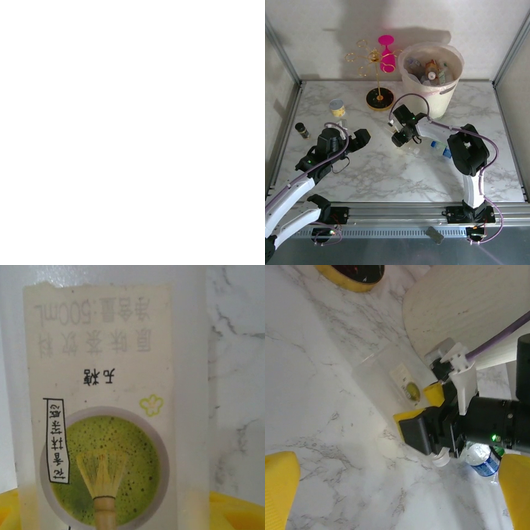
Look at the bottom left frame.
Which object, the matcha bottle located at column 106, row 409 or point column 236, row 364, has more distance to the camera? Point column 236, row 364 is the more distant one.
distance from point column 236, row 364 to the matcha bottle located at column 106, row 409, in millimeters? Roughly 86 millimeters in a straight line.
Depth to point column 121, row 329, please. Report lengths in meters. Estimated at 0.056 meters.
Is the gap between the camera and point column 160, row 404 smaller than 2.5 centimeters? No
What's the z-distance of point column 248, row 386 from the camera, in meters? 0.120 meters or so.
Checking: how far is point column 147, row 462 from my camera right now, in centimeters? Approximately 5.8 centimeters.
